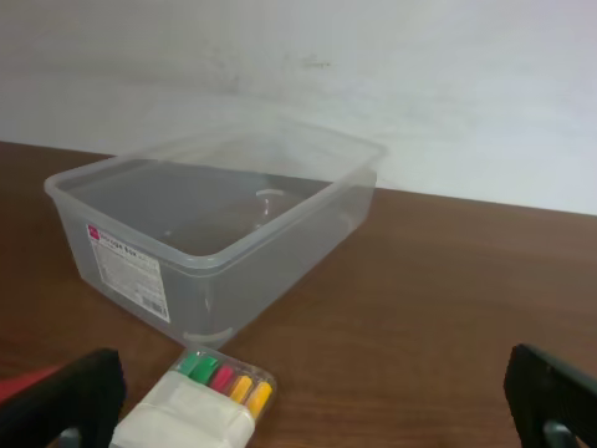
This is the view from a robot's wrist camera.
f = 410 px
If a plan requires the white label located at (x=127, y=266) to be right of the gripper in the camera view, is that requirement met?
No
Is a small rightward camera yaw a good way to centre the white label located at (x=127, y=266)?
No
